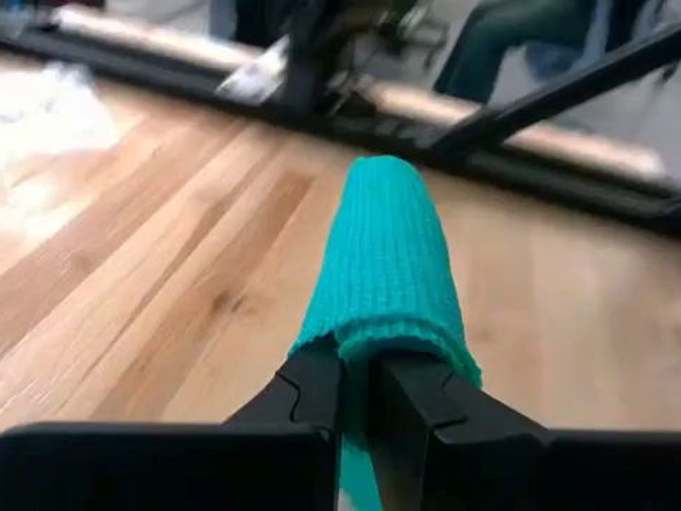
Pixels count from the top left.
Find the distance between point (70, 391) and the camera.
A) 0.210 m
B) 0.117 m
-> A) 0.210 m
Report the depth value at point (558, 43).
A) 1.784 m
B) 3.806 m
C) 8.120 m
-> A) 1.784 m
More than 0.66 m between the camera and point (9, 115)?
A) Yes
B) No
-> B) No
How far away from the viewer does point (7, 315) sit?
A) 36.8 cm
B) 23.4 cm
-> B) 23.4 cm
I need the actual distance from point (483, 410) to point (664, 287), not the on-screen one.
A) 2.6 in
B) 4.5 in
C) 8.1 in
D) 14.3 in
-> D) 14.3 in
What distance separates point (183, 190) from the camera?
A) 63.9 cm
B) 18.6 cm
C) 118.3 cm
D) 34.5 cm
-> D) 34.5 cm
